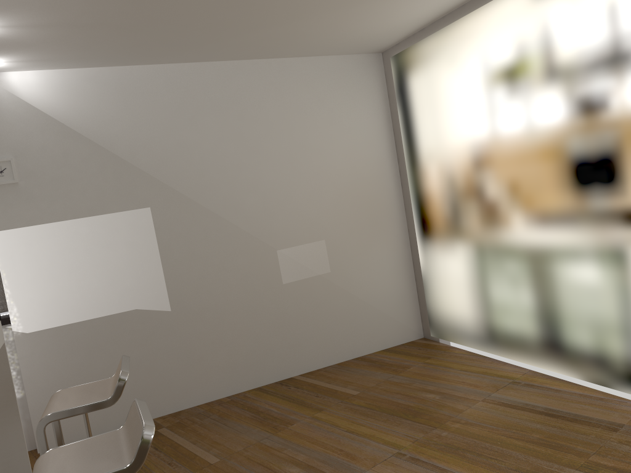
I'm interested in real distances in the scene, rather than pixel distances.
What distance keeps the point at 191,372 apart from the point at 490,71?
128 inches

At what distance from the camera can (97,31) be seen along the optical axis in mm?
3379

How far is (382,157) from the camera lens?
5.14 m

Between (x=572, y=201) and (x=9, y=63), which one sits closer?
(x=572, y=201)

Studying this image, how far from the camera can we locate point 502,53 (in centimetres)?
376

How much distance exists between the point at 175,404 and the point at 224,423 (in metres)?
0.60

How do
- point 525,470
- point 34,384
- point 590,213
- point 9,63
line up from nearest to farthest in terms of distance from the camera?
1. point 525,470
2. point 590,213
3. point 9,63
4. point 34,384

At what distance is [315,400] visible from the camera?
4.15 meters

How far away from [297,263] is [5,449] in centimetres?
250

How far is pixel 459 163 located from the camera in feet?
14.3

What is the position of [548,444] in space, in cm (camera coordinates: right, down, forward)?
(127, 114, 297)

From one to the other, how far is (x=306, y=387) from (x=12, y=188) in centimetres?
269

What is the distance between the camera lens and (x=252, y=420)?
3.96 m

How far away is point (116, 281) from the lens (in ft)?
13.8

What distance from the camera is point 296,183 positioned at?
188 inches

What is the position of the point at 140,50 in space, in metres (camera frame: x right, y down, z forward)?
(-1.24, -1.33, 3.89)

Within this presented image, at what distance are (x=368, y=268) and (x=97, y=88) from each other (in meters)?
2.73

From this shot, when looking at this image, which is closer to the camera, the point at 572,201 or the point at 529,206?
the point at 572,201

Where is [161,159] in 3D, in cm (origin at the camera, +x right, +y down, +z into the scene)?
(-122, -61, 432)

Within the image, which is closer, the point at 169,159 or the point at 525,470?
the point at 525,470

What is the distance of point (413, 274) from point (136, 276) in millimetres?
2559

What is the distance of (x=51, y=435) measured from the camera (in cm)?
402

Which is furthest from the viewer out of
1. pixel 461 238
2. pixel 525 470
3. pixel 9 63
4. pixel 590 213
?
pixel 461 238
